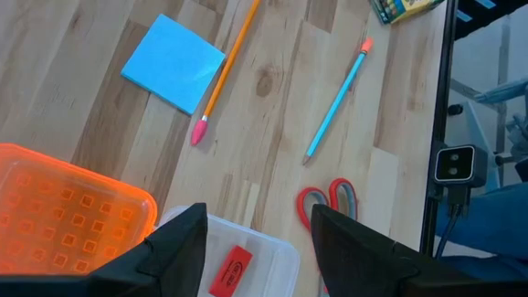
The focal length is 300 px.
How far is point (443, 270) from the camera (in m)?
0.062
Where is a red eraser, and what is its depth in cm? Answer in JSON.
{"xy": [230, 272], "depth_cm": 27.9}
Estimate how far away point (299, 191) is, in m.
0.328
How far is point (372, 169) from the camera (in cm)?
36.5
